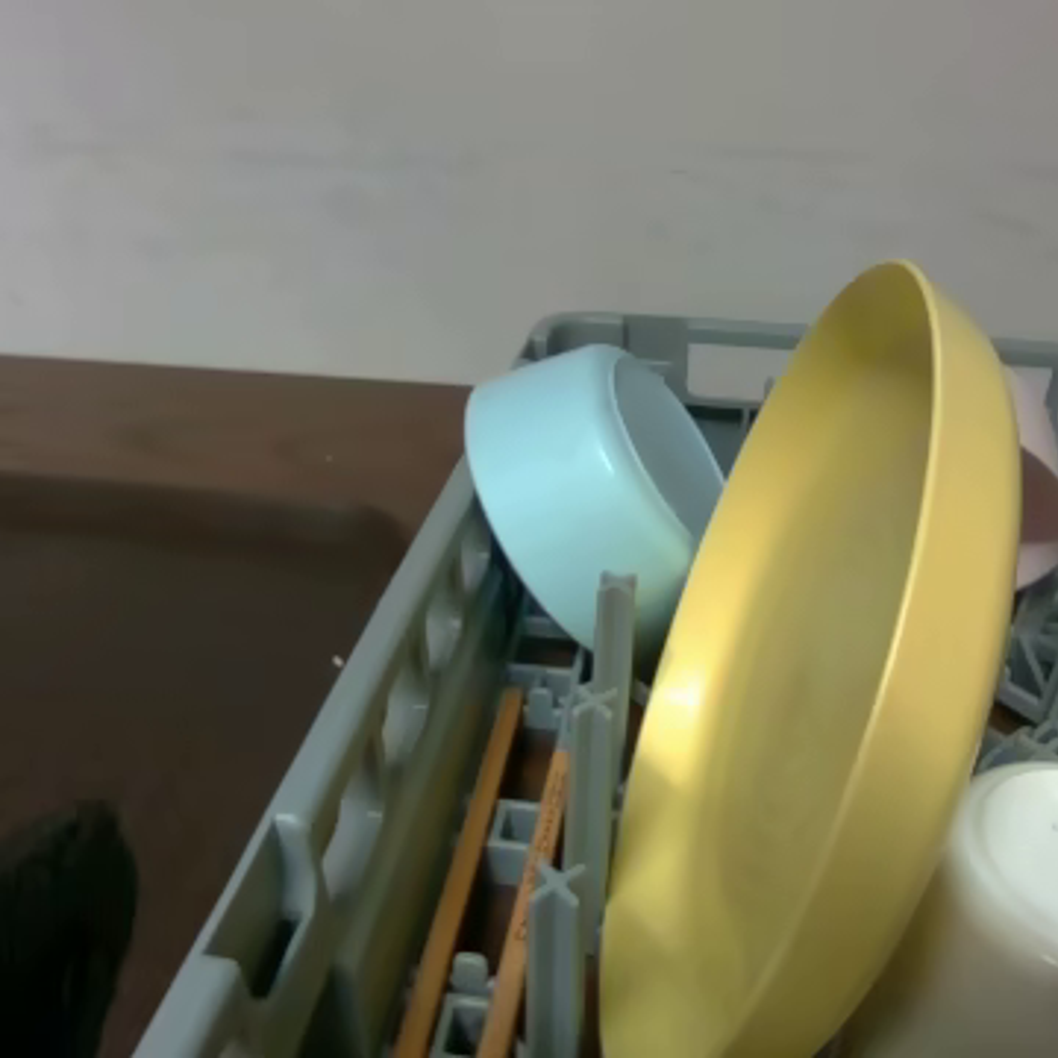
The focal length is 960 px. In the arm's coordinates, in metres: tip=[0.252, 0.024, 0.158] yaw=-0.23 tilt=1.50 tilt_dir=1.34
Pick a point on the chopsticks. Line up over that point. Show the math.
Chopsticks: at (468, 853)
Where the gripper would land: below the image
Offset right in the image ≈ -0.034 m
Offset up in the image ≈ 0.130 m
Image right, in the arm's axes = (cos(yaw), sin(yaw)) = (cos(-0.23), sin(-0.23)) = (0.974, -0.228)
Image up, in the arm's axes = (-sin(yaw), cos(yaw)) = (0.228, 0.974)
Move = offset right × image right + offset up × image up = -0.034 × (0.974, -0.228) + 0.130 × (0.228, 0.974) = (-0.003, 0.134) m
Target = tip + move = (0.252, 0.024) + (-0.003, 0.134) = (0.249, 0.158) m
Length of the move = √((-0.003)² + 0.134²) = 0.134 m
Lined up to begin with (within 0.02 m)? 0.134 ≥ 0.02, so no
